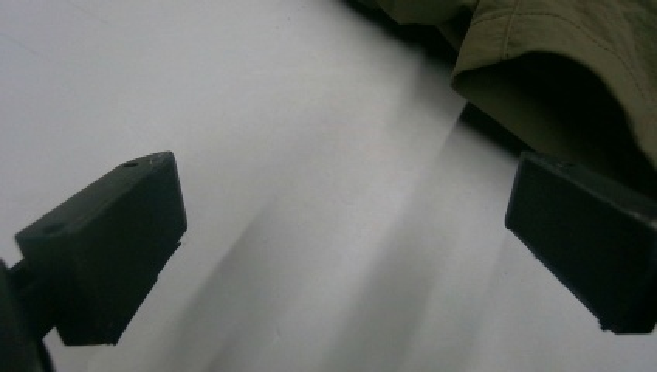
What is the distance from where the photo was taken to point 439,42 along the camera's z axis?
18.4 centimetres

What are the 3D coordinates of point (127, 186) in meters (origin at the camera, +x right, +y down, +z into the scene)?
(-0.040, 0.000, 0.066)

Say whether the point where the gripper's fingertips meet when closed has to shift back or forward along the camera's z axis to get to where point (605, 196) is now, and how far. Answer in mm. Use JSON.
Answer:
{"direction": "back", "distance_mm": 45}

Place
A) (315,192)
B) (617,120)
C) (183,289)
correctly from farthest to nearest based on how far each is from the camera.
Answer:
(617,120) → (315,192) → (183,289)

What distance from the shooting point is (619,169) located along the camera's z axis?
150mm

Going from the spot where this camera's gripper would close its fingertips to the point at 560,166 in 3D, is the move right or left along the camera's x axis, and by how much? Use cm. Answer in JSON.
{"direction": "right", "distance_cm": 4.6}

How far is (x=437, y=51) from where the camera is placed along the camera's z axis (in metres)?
0.180

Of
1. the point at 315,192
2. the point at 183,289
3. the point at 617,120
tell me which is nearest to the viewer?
the point at 183,289

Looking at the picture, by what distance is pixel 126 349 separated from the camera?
99 mm

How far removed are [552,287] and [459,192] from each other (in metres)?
0.049

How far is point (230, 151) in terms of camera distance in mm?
134

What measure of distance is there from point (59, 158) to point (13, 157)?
1.5cm

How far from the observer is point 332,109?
15.1 cm

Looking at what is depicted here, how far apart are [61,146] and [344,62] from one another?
0.408ft

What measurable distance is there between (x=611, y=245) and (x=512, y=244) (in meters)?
0.078

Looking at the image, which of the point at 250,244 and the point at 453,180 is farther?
the point at 453,180

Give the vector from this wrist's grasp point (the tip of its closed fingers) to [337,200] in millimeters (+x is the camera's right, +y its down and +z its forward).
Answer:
(-2, 10, 23)

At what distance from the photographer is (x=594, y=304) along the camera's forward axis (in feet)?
0.209

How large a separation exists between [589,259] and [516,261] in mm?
72

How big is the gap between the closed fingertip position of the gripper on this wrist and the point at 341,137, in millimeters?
41

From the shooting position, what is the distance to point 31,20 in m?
0.149

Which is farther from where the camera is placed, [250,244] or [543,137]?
[543,137]

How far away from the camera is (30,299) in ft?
0.165

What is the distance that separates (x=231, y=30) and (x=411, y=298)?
14.7 centimetres

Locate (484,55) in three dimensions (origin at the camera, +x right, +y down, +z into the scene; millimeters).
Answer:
(64, -54, 137)

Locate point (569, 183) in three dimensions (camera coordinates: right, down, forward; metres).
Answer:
(0.049, -0.001, 0.068)

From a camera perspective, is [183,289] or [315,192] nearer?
[183,289]
